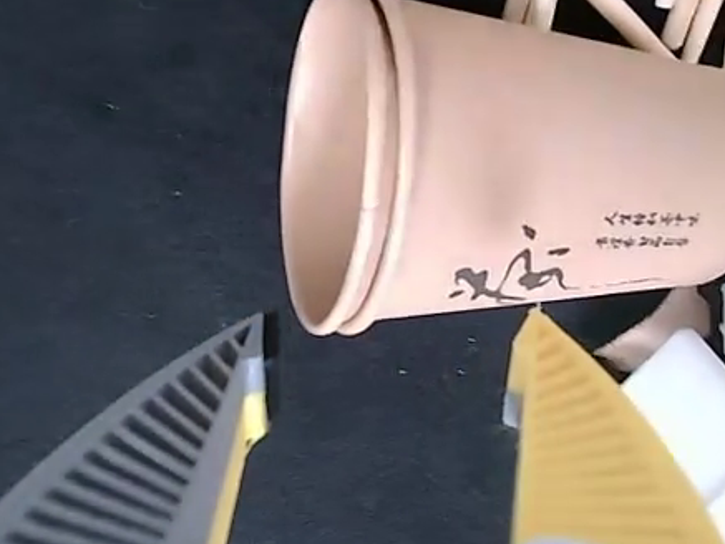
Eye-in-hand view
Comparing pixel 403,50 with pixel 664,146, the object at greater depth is pixel 664,146.
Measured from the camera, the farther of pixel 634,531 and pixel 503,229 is pixel 503,229.
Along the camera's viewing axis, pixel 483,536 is 31.1 cm out.
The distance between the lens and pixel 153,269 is 23.4 cm.
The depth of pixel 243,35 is 20.1 cm.
